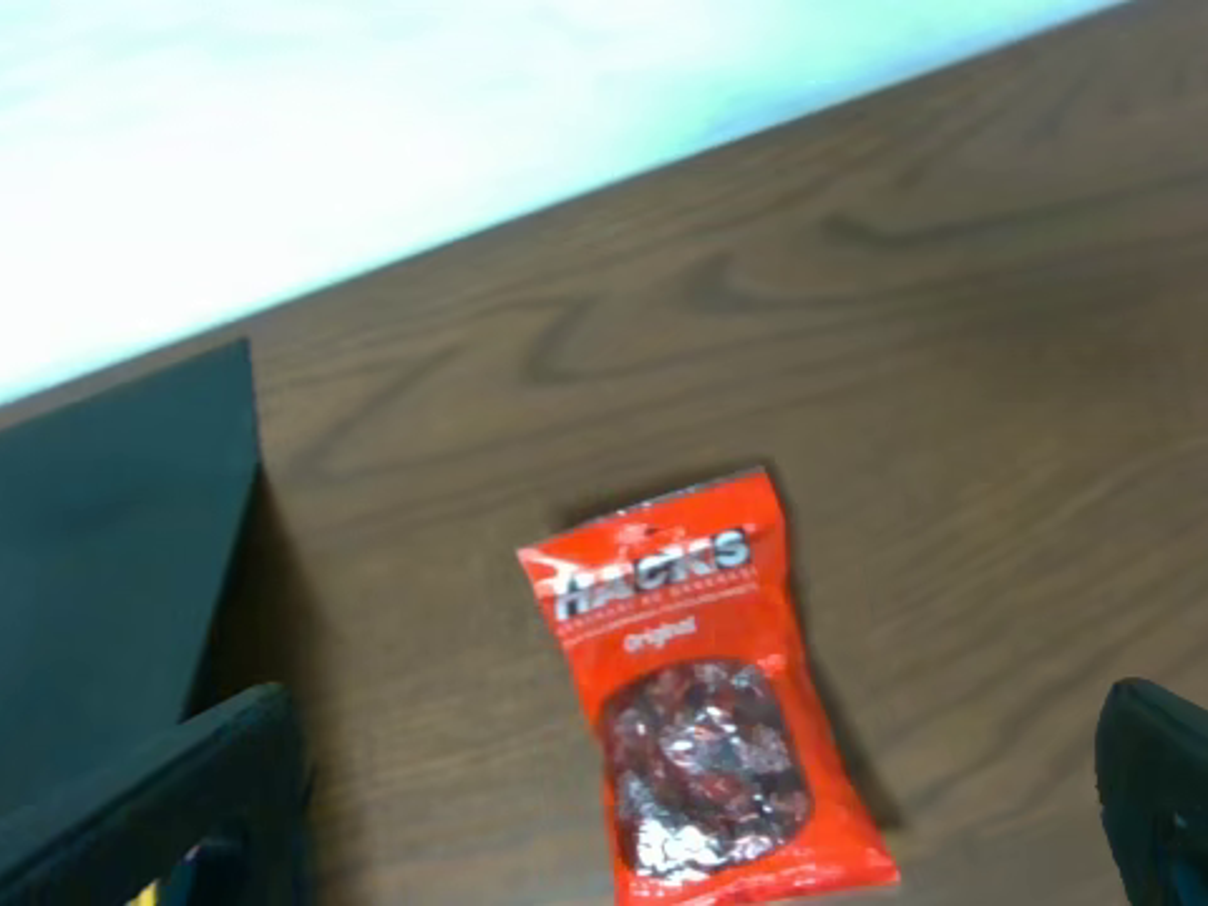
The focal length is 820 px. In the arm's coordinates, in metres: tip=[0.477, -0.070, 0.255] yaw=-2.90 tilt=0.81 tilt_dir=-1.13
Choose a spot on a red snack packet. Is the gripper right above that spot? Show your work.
Red snack packet: pixel (741, 829)
Where the gripper would land: (806, 753)
Gap right in the image ≈ -0.025 m
Gap up in the image ≈ -0.027 m
Image right, in the arm's axes = (cos(yaw), sin(yaw)) = (cos(-2.90), sin(-2.90)) = (-0.971, -0.239)
Image up, in the arm's axes = (-sin(yaw), cos(yaw)) = (0.239, -0.971)
Move = gap right * image right + gap up * image up = -0.025 * (-0.971, -0.239) + (-0.027) * (0.239, -0.971) = (0.018, 0.032) m
New position = tip + move = (0.477, -0.070) + (0.018, 0.032) = (0.495, -0.038) m
Length of the move = sqrt(0.018^2 + 0.032^2) = 0.037 m
Lined up (within 0.02 m)? 0.037 >= 0.02, so no
